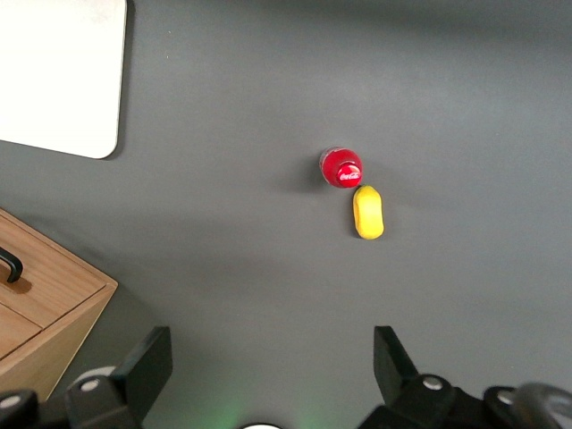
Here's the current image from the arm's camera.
Measure point [71, 273] to point [78, 302], straight line. [cm] Number only. 6.5
From where this photo was taken, how far away is point [78, 302], in cm? Number only. 51.5
What is the depth value of point [67, 343], in cm? Number only. 53.0
Depth reading at point [476, 264], in cm? Number only. 58.2
Is point [462, 75] in excess of 40 centimeters from the lens? yes
Estimate the real-world distance between point [497, 76] and point [361, 285]. [cm] Number only. 39.0
